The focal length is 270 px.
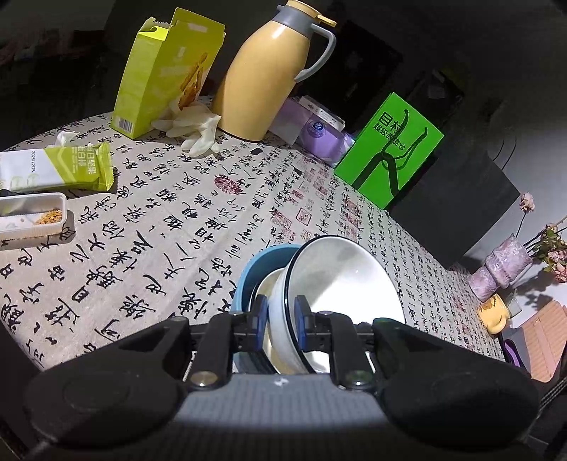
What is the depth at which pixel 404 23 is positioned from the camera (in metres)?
2.746

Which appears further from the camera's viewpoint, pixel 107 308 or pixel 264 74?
pixel 264 74

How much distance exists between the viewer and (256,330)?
0.340 ft

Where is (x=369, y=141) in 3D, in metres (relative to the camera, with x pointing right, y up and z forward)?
(0.225, 0.244, 0.626)

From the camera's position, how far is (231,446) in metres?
0.038

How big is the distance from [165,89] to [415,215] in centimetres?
67.3

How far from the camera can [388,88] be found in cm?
335.7

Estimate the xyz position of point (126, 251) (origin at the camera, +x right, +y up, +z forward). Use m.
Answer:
(-0.144, -0.014, 0.215)

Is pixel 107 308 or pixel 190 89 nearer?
pixel 107 308

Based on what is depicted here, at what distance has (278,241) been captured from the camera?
35.1 centimetres

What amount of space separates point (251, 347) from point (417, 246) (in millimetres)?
692

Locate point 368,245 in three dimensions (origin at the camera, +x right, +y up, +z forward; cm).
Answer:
(16.7, -1.7, 49.2)

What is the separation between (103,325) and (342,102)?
4309 millimetres

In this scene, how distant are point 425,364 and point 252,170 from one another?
1.428ft

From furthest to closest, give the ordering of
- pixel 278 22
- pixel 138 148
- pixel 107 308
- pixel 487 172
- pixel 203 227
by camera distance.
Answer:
pixel 487 172 → pixel 278 22 → pixel 138 148 → pixel 203 227 → pixel 107 308

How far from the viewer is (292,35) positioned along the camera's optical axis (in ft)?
1.312

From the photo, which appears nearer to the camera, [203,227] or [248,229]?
[203,227]

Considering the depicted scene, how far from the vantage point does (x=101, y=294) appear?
0.174 m

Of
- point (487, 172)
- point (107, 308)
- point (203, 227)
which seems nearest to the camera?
point (107, 308)

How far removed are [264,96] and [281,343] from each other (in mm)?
475

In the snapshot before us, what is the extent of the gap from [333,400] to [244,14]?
3.061 metres

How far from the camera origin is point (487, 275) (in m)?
0.701

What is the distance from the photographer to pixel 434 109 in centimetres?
256.1
